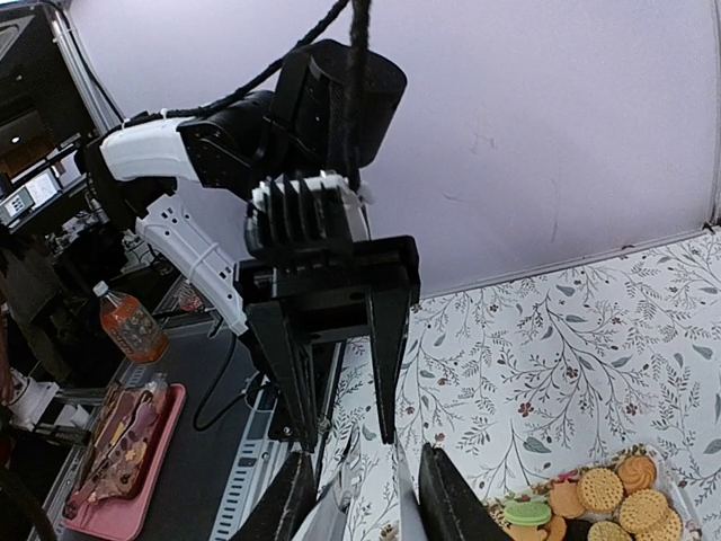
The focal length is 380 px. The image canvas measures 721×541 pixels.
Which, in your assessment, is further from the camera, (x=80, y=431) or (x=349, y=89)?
(x=80, y=431)

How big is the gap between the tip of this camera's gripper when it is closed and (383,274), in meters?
0.112

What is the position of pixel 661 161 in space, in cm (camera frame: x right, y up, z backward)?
(49.6, 17.6, -48.3)

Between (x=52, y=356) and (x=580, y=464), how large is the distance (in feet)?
10.675

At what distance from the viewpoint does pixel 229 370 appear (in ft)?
2.059

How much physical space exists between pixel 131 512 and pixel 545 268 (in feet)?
2.516

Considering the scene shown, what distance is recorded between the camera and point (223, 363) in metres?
0.636

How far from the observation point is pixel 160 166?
316mm

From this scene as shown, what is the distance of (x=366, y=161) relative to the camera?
0.734ft

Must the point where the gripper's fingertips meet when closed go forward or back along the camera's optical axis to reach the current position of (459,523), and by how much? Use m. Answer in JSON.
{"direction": "back", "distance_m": 0.034}

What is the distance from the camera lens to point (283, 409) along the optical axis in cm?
51.0

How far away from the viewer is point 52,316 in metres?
2.225

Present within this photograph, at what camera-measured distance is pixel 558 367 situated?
420 mm

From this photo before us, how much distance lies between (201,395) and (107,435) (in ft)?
0.610

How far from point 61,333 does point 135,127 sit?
298.0 cm

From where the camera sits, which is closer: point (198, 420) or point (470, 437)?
point (470, 437)

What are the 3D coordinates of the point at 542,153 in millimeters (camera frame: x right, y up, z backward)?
(274, 173, -521)

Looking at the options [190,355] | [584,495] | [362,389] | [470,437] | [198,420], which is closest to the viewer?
[584,495]

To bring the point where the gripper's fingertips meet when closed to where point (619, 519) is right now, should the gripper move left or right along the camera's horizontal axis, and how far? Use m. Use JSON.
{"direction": "right", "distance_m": 0.232}

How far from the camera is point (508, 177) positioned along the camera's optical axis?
554 mm

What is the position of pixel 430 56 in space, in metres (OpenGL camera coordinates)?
(0.094, 0.287, -0.463)

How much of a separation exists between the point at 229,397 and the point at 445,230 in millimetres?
447

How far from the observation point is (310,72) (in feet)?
0.633

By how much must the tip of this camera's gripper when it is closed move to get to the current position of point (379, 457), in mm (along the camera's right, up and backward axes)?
(19, -169, -320)

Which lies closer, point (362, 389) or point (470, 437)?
point (470, 437)

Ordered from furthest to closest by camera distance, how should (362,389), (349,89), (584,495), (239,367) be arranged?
(239,367) > (362,389) > (584,495) > (349,89)

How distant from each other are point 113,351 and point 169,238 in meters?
2.730
